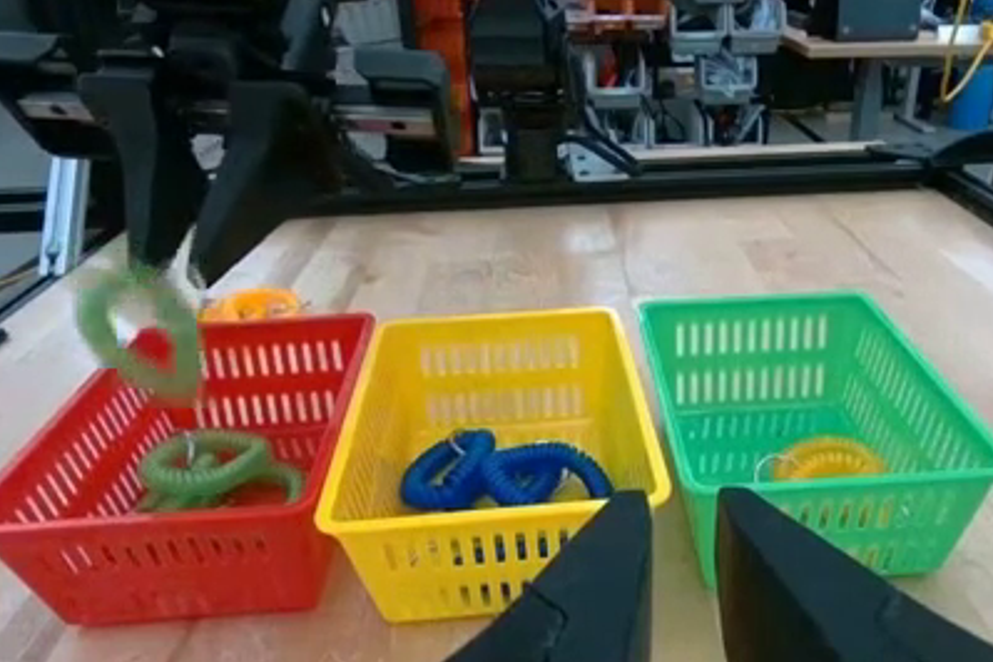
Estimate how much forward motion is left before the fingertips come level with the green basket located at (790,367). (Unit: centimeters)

27.3 centimeters

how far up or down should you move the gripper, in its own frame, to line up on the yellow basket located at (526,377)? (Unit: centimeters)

Down 7.4 centimeters

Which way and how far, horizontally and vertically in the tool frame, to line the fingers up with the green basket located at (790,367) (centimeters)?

Right 8.0 centimeters and down 7.3 centimeters

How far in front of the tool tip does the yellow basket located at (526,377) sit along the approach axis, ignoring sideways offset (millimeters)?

262 millimeters

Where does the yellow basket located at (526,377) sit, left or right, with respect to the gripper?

Left

